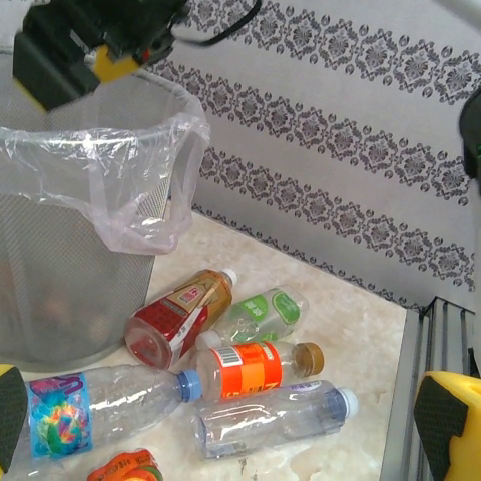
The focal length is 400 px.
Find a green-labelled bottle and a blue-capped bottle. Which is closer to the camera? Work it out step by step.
Green-labelled bottle: at (264, 313), depth ~ 49.3 cm
Blue-capped bottle: at (274, 421), depth ~ 39.5 cm
Compare the depths: 39.5 < 49.3
Closer: blue-capped bottle
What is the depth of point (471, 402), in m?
0.07
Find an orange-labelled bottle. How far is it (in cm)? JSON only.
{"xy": [254, 368], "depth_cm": 41.7}
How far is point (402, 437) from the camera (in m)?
0.45
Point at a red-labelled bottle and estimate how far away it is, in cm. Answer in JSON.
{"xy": [171, 321], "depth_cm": 43.9}
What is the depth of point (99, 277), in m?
0.37
